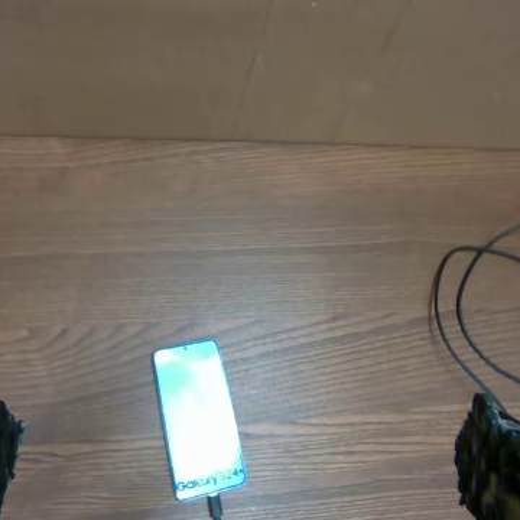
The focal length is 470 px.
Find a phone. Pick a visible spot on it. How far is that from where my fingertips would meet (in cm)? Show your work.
Where the fingertips would meet: at (239, 427), depth ≈ 9.5 cm
Phone: at (200, 421), depth ≈ 50.8 cm
Ahead = object depth - fingertip depth = 50.8 - 9.5 = 41.3 cm
Right of the fingertips ≈ -4.7 cm
Down from the fingertips ≈ 14.0 cm
Straight-line distance = √(ahead² + right² + down²) = √(41.3² + (-4.7)² + 14.0²) = 43.9 cm
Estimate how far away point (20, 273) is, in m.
0.542
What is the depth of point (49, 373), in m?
0.507
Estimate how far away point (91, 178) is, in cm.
60.2
